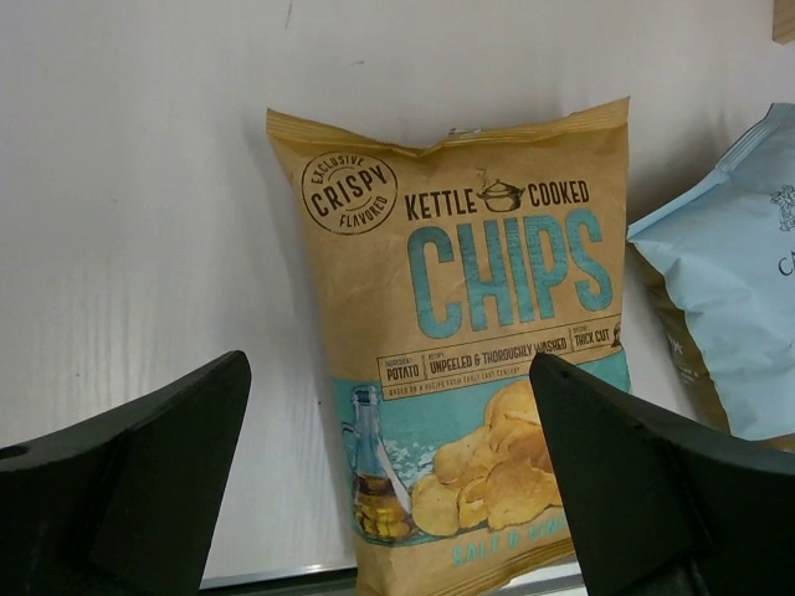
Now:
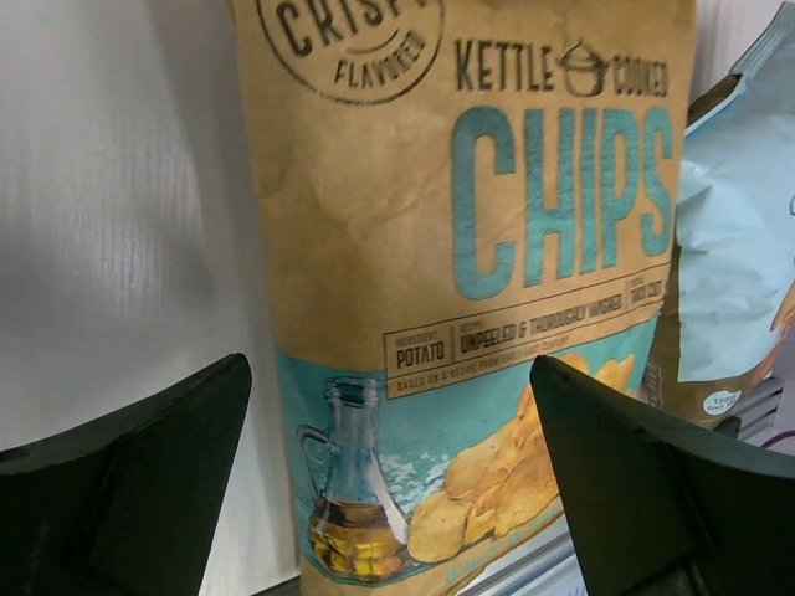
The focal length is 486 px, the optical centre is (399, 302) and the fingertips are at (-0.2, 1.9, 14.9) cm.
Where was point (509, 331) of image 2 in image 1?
[466, 360]
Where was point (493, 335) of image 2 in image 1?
[454, 363]
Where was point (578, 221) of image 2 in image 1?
[511, 288]
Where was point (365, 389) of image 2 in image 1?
[369, 393]
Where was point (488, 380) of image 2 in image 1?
[455, 394]
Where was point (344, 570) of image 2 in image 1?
[372, 532]
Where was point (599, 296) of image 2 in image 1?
[542, 338]
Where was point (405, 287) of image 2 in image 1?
[387, 330]
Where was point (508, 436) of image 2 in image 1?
[482, 439]
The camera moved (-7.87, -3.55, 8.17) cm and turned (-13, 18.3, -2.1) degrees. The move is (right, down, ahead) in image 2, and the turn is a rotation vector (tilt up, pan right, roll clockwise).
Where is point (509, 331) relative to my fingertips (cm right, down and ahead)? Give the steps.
Match in image 1: (466, 360)
Lens distortion: small
Corrected for the turn = (466, 360) rotated by (13, -18.3, 2.1) degrees = (309, 248)
Parallax in x = 309 - 509 = -200 px
Pixels from centre = 309 - 399 = -90 px
Depth = (focal length * move right - pixels from centre * move ahead) / parallax = (486 * (-7.87) - (-90) * 8.17) / (-200) = (-3824.82 - (-735.3)) / (-200) = -3089.52 / (-200) = 15.4 cm
Right of the camera = (x - centre x) * depth / focal length = (509 - 399) * 15.4 / 486 = 3.5 cm
Down from the camera = (y - centre y) * depth / focal length = (331 - 302) * 15.4 / 486 = 0.9 cm
Offset = (right, down, depth) - fingertips = (3.5, 0.9, 15.4) - (-0.2, 1.9, 14.9) = (3.7, -1.0, 0.5) cm
Between the fingers? maybe
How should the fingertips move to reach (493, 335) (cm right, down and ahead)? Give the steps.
Match in image 1: (454, 363)
Lens distortion: small
Corrected for the turn = (454, 363) rotated by (13, -18.3, 2.1) degrees = (296, 250)
Parallax in x = 296 - 493 = -197 px
Pixels from centre = 296 - 399 = -103 px
Depth = (focal length * move right - pixels from centre * move ahead) / parallax = (486 * (-7.87) - (-103) * 8.17) / (-197) = (-3824.82 - (-841.51)) / (-197) = -2983.31 / (-197) = 15.1 cm
Right of the camera = (x - centre x) * depth / focal length = (493 - 399) * 15.1 / 486 = 2.9 cm
Down from the camera = (y - centre y) * depth / focal length = (335 - 302) * 15.1 / 486 = 1.0 cm
Offset = (right, down, depth) - fingertips = (2.9, 1.0, 15.1) - (-0.2, 1.9, 14.9) = (3.1, -0.9, 0.2) cm
Between the fingers? maybe
